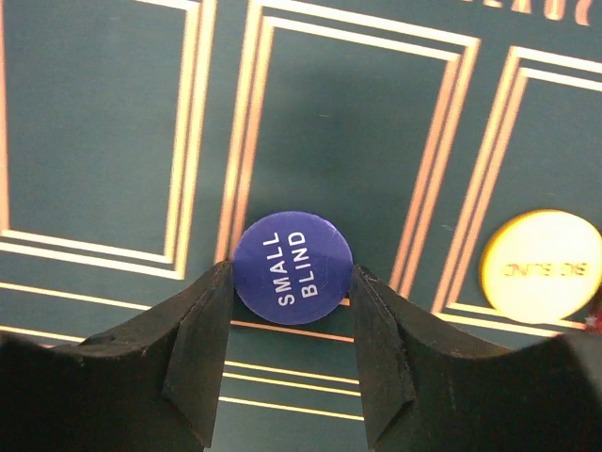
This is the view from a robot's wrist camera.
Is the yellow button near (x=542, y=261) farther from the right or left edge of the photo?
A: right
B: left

B

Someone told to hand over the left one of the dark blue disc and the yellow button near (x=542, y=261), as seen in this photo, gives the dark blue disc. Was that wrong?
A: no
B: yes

A

